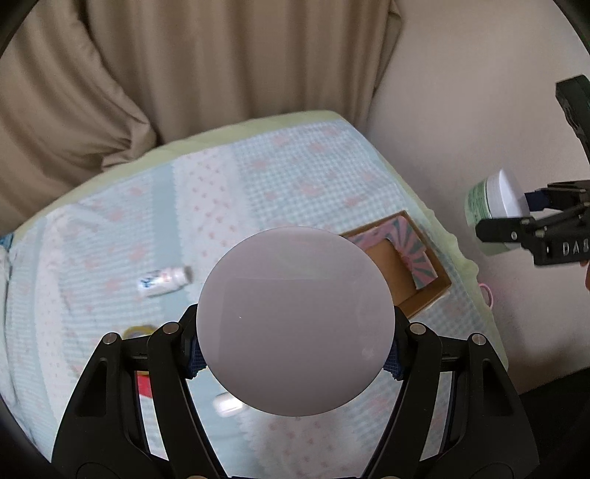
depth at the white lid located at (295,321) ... 7.4cm
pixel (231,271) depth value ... 8.1cm
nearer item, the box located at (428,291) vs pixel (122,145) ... the box located at (428,291)
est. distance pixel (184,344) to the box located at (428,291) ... 41.0cm
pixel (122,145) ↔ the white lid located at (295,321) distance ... 79.2cm
